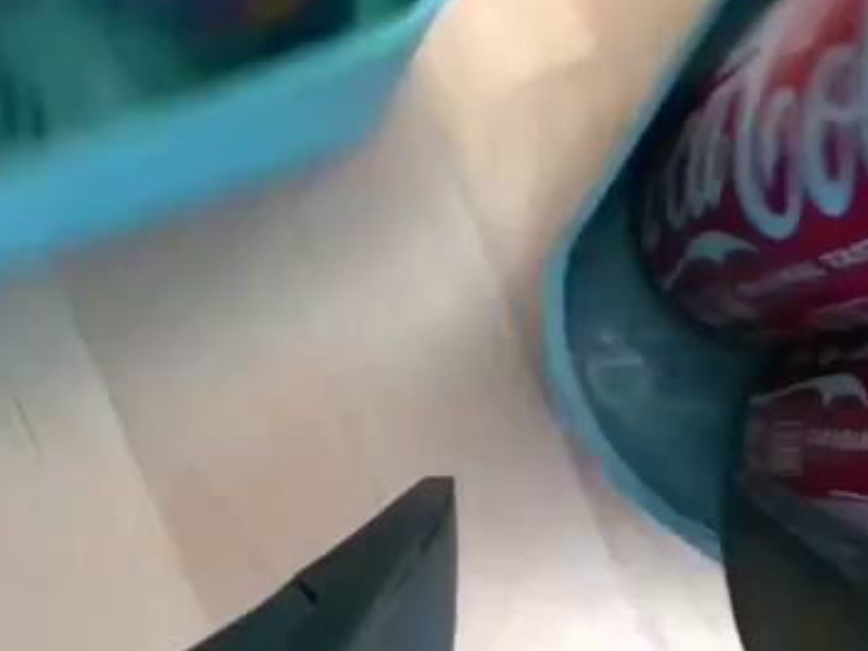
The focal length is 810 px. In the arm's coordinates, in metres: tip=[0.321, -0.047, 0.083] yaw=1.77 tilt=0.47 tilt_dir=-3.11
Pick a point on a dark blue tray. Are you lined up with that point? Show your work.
Dark blue tray: at (602, 413)
Where the gripper would land: (530, 499)
Offset right in the picture ≈ 0.019 m
Offset up in the picture ≈ 0.022 m
Picture right, in the arm's axes = (cos(yaw), sin(yaw)) = (cos(1.77), sin(1.77)) = (-0.198, 0.980)
Picture up, in the arm's axes = (-sin(yaw), cos(yaw)) = (-0.980, -0.198)
Move = offset right × picture right + offset up × picture up = 0.019 × (-0.198, 0.980) + 0.022 × (-0.980, -0.198) = (-0.025, 0.014) m
New position = tip + move = (0.321, -0.047) + (-0.025, 0.014) = (0.296, -0.033) m
Distance to move = √((-0.025)² + 0.014²) = 0.029 m
Lined up (within 0.02 m)? 0.029 ≥ 0.02, so no
